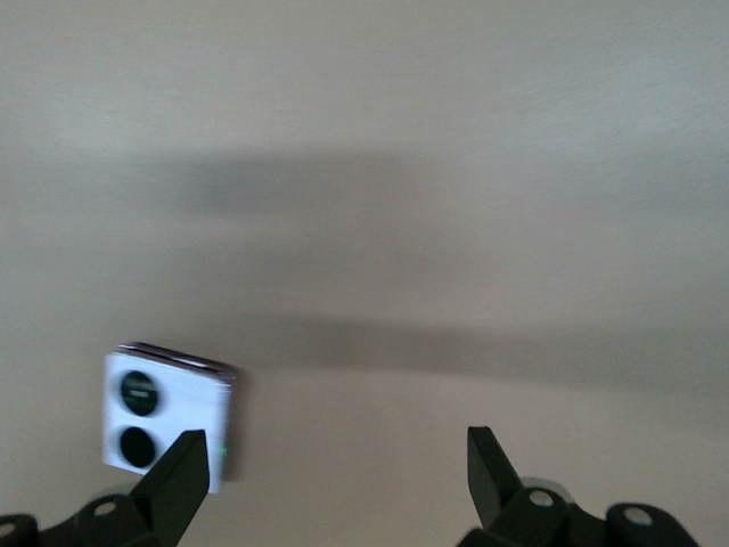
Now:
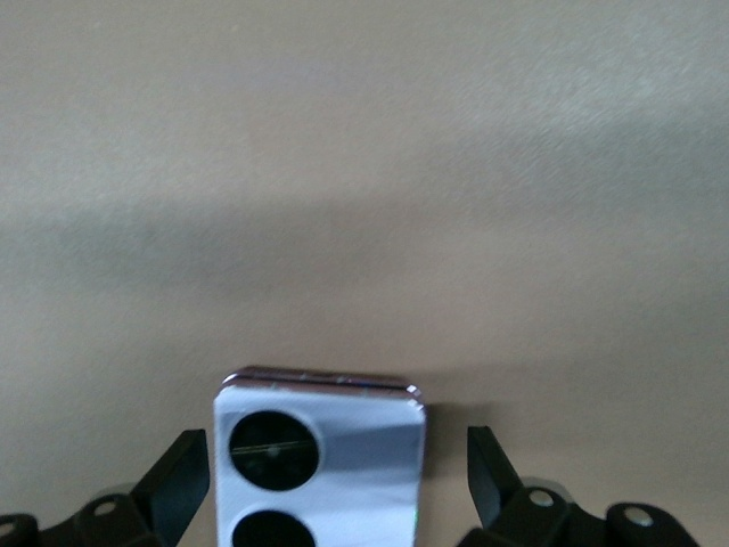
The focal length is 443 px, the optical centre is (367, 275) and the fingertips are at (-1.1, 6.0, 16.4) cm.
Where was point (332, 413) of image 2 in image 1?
[173, 378]
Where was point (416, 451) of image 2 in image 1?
[218, 409]
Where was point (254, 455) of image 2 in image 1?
[129, 394]
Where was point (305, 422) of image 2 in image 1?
[159, 380]
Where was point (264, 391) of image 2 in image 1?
[139, 359]
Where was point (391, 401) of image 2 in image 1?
[207, 378]
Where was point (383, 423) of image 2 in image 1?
[201, 389]
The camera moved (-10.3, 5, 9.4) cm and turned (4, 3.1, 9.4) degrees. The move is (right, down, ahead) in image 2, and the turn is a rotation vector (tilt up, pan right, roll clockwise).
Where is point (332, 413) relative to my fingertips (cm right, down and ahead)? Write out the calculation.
Same point in image 1: (173, 378)
Lens distortion: small
Without the rotation = (173, 378) rotated by (-4, -3.1, -9.4) degrees = (162, 448)
Parallax in x = 162 - 332 = -170 px
Pixels from centre = 162 - 367 = -205 px
Depth = (focal length * move right - pixels from centre * move ahead) / parallax = (443 * (-10.3) - (-205) * 9.4) / (-170) = (-4562.9 - (-1927)) / (-170) = -2635.9 / (-170) = 15.5 cm
Right of the camera = (x - centre x) * depth / focal length = (332 - 367) * 15.5 / 443 = -1.2 cm
Down from the camera = (y - centre y) * depth / focal length = (413 - 275) * 15.5 / 443 = 4.8 cm
Offset = (right, down, depth) - fingertips = (-1.2, 4.8, 15.5) - (-1.1, 6.0, 16.4) = (-0.1, -1.2, -0.9) cm
Between the fingers? maybe
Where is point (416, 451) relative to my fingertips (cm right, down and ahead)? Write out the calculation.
Same point in image 1: (218, 409)
Lens distortion: small
Without the rotation = (218, 409) rotated by (-4, -3.1, -9.4) degrees = (214, 472)
Parallax in x = 214 - 416 = -202 px
Pixels from centre = 214 - 367 = -153 px
Depth = (focal length * move right - pixels from centre * move ahead) / parallax = (443 * (-10.3) - (-153) * 9.4) / (-202) = (-4562.9 - (-1438.2)) / (-202) = -3124.7 / (-202) = 15.5 cm
Right of the camera = (x - centre x) * depth / focal length = (416 - 367) * 15.5 / 443 = 1.7 cm
Down from the camera = (y - centre y) * depth / focal length = (451 - 275) * 15.5 / 443 = 6.2 cm
Offset = (right, down, depth) - fingertips = (1.7, 6.2, 15.5) - (-1.1, 6.0, 16.4) = (2.8, 0.2, -0.9) cm
Between the fingers? maybe
